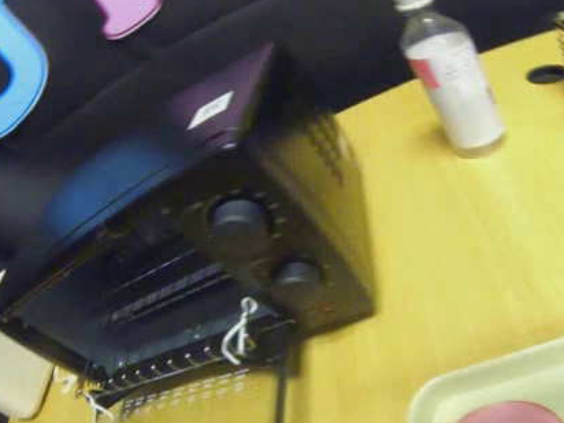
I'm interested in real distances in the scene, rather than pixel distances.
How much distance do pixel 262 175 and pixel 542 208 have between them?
230 millimetres

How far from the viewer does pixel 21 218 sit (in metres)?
0.847

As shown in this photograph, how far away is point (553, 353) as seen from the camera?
8.67 inches

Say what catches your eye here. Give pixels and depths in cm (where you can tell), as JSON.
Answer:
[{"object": "black toaster oven", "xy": [195, 241], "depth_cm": 28.1}, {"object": "clear bottle", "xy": [452, 74]}]

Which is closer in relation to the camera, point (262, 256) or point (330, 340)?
point (262, 256)

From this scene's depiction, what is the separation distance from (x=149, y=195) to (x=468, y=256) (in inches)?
9.55

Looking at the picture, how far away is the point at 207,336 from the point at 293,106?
0.231 meters

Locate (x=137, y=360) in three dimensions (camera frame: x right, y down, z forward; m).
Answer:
(-0.152, 0.163, 0.413)

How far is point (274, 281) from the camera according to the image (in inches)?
11.74

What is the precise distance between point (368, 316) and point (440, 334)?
68 millimetres

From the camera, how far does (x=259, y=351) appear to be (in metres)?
0.338

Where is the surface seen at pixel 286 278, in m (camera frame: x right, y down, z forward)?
(0.003, 0.050, 0.292)

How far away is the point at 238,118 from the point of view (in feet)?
0.880

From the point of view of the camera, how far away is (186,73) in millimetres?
727

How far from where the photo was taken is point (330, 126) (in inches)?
17.66

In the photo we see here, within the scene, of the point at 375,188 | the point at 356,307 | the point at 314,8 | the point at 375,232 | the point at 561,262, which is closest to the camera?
the point at 561,262

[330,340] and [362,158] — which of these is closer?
[330,340]

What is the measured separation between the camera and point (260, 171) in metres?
0.255
